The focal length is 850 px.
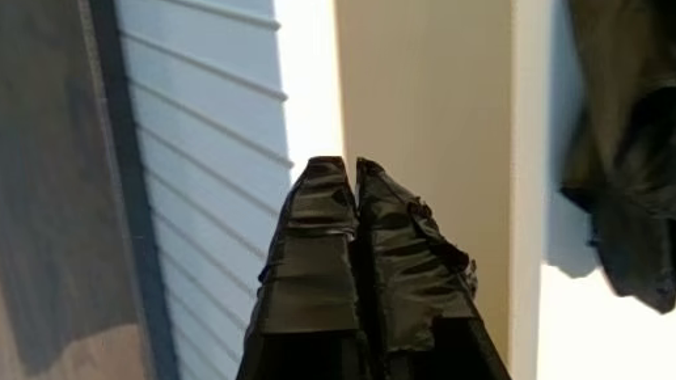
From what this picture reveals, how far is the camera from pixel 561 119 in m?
0.313

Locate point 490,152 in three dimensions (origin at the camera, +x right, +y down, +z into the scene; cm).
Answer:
(5.8, -1.4, 32.9)

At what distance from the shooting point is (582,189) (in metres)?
0.306

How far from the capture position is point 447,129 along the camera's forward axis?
1.121ft

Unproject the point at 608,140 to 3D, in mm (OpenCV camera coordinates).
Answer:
(83, -15, 268)

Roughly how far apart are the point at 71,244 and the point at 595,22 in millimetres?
496

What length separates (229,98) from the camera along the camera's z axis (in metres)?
0.292

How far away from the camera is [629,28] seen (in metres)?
0.268

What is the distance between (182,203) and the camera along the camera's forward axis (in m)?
0.358

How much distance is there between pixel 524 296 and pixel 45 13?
42.5cm

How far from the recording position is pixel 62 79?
0.624 m

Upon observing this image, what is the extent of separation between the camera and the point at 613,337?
0.371m

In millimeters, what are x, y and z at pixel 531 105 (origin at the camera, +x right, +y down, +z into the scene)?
(69, -30, 313)

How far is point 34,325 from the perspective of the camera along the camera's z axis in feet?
2.183

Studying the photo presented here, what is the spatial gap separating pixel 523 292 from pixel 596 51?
0.108 metres
